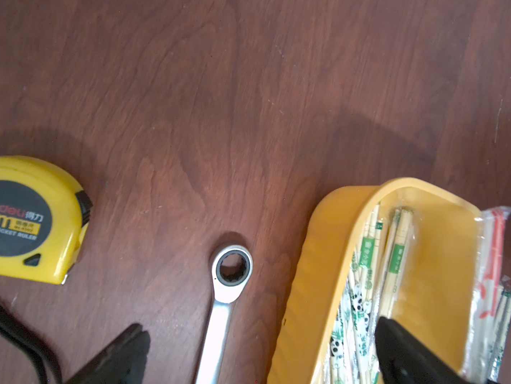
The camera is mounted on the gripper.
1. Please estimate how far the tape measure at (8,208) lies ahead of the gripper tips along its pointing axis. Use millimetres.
Approximately 34 mm.
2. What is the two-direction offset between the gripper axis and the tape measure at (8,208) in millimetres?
120 mm to the left, 30 mm up.
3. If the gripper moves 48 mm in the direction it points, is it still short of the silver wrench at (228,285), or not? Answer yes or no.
Yes.
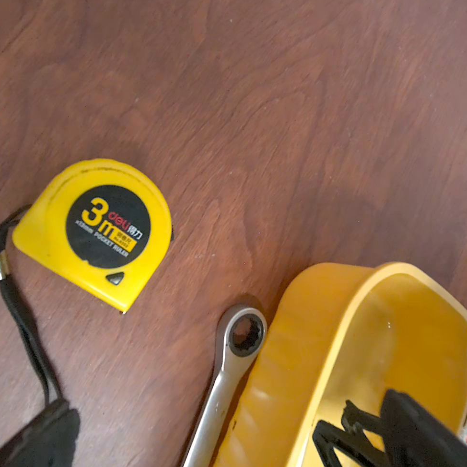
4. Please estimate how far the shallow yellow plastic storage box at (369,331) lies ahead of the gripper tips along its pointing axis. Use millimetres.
Approximately 139 mm.
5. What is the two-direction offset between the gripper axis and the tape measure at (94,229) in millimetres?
60 mm to the left, 22 mm up.
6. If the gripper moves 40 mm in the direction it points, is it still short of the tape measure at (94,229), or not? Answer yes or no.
Yes.
